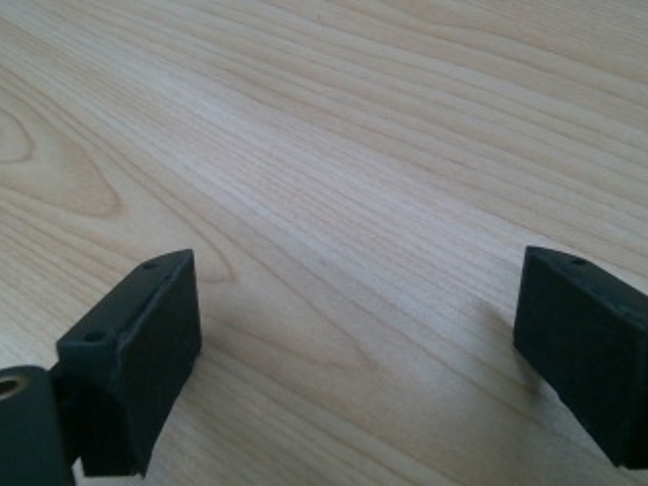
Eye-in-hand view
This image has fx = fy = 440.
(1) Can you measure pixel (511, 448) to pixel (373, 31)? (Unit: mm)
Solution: About 142 mm, straight-line.
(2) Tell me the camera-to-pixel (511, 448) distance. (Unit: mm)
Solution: 95 mm, roughly.
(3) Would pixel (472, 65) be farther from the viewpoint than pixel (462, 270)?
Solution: Yes
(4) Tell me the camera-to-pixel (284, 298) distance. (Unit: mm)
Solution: I'd estimate 111 mm.
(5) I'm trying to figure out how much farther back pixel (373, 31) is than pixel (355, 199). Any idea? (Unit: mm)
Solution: That's about 37 mm.
